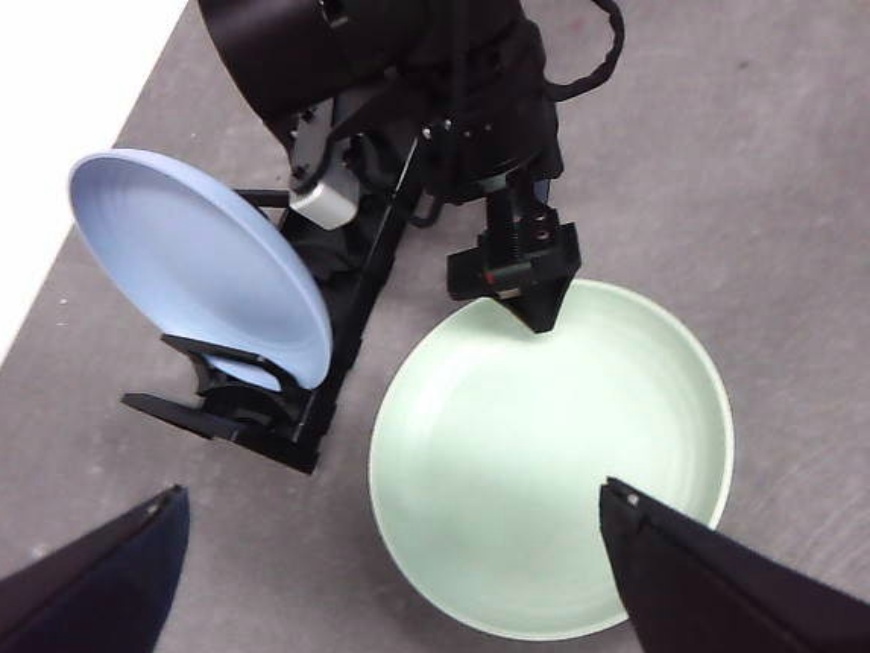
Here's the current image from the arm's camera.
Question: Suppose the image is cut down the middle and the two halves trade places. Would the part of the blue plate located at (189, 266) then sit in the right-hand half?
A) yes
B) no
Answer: A

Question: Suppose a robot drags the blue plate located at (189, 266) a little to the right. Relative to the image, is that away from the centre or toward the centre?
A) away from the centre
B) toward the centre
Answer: B

